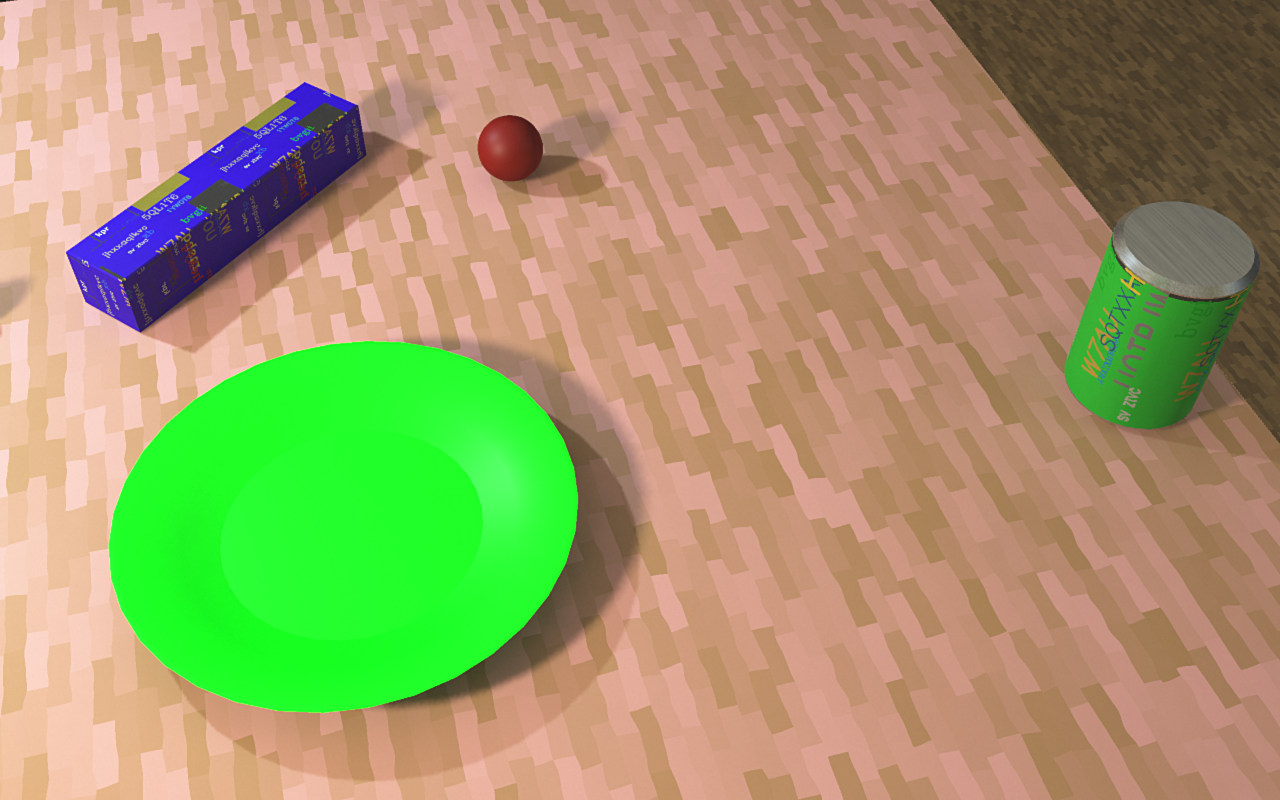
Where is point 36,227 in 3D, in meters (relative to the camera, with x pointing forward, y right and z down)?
(0.855, -0.383, -0.109)

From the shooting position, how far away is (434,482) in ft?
2.357

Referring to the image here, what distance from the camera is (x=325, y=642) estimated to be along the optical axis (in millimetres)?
651

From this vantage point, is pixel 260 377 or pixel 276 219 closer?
pixel 260 377

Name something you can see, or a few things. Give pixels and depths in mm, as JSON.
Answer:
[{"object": "box", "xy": [217, 206], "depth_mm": 807}, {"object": "can", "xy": [1159, 313], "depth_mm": 690}]

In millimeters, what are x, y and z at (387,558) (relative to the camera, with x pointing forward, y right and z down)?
(685, -128, 81)

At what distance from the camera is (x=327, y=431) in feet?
2.428

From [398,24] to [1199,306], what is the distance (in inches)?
24.36

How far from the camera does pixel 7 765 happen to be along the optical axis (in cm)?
61.1

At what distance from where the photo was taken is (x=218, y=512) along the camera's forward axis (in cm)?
70.1

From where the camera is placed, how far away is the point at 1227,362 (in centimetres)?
200.3

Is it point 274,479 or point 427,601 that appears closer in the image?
point 427,601

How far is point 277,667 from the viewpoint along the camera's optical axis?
63.3cm

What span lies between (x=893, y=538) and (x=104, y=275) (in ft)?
1.528

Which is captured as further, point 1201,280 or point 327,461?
point 327,461

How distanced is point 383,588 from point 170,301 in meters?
0.252

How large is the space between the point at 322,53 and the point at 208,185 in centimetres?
21.0

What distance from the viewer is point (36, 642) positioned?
2.145ft
